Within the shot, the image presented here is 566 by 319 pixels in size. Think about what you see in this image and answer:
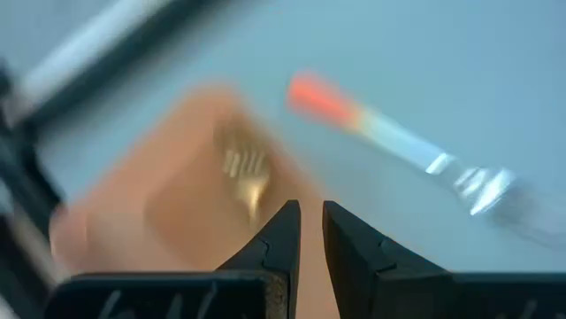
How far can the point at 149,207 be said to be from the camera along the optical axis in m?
0.21

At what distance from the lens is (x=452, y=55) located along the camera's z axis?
0.19 metres

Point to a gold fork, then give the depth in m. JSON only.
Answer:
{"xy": [246, 173], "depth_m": 0.204}

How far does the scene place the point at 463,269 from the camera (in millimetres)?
198

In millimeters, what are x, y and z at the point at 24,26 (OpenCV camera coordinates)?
(-192, -100, 209)

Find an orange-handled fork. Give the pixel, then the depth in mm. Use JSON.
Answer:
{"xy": [388, 133], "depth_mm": 195}

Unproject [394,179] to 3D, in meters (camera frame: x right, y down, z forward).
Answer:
(0.076, 0.012, 0.198)

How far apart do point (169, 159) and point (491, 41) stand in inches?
9.27

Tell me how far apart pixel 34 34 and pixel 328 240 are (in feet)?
0.84

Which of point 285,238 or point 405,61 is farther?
point 405,61

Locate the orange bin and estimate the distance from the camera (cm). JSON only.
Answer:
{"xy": [107, 221], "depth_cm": 19.0}

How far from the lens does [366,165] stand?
0.651 feet

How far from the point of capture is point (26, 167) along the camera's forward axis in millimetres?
198

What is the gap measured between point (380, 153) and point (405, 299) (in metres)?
0.16

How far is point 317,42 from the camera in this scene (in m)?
0.20

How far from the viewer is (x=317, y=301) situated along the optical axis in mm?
206

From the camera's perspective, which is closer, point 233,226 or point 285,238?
point 285,238

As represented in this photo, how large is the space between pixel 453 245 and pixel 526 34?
0.15 metres

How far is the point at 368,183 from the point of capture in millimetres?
199
